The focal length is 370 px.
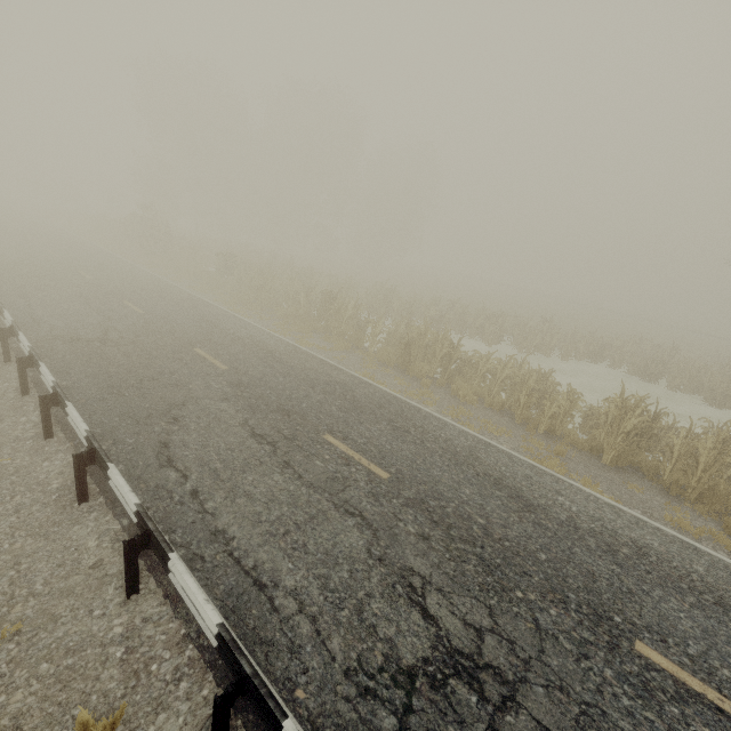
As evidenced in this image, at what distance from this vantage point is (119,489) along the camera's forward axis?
4.84 metres

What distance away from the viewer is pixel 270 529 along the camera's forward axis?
544cm

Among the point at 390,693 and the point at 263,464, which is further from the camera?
the point at 263,464

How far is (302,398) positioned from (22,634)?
631 cm

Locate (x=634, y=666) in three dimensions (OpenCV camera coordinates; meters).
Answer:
(3.26, 3.65, 4.43)

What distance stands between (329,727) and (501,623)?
2404 mm

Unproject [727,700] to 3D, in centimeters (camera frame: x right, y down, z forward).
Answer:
(420, 390, 425)

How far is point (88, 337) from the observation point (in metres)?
10.8

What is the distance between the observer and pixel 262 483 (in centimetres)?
629

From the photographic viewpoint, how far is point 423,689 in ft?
12.6

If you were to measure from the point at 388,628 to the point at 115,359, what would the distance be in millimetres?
9374

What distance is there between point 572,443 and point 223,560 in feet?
31.7

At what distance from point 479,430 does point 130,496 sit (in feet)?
27.0

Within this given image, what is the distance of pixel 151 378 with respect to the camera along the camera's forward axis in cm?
907

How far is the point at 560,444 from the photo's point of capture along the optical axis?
407 inches

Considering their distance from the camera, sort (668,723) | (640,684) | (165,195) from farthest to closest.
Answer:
(165,195)
(640,684)
(668,723)

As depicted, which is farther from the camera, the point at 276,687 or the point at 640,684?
the point at 640,684

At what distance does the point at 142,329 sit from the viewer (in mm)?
12031

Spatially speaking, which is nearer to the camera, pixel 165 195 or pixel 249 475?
pixel 249 475

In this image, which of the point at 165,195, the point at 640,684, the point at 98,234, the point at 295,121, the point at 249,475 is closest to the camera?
the point at 640,684
